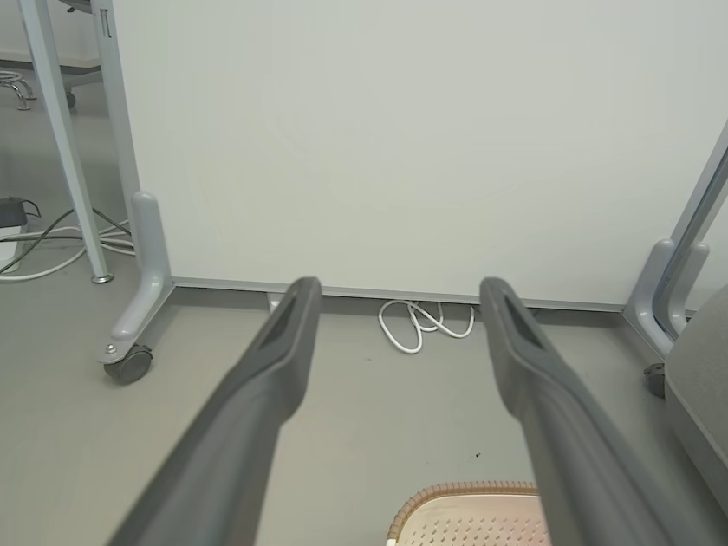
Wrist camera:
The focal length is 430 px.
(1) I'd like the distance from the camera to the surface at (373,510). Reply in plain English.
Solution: Looking through the camera, the surface at (373,510) is about 55.7 centimetres away.
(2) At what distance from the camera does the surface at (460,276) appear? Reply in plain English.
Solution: The distance between the camera and the surface at (460,276) comes out to 81.4 centimetres.
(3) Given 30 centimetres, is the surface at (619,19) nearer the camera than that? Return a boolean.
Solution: false
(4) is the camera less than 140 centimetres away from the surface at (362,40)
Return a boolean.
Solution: true
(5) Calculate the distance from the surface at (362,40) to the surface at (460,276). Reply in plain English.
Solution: The real-world distance between the surface at (362,40) and the surface at (460,276) is approximately 44.6 centimetres.
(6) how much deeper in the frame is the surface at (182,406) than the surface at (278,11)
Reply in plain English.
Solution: The camera's distance to the surface at (182,406) is greater than its distance to the surface at (278,11) by 9.8 centimetres.
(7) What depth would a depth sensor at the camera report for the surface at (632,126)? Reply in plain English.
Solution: The distance from the camera to the surface at (632,126) is 64.4 centimetres.
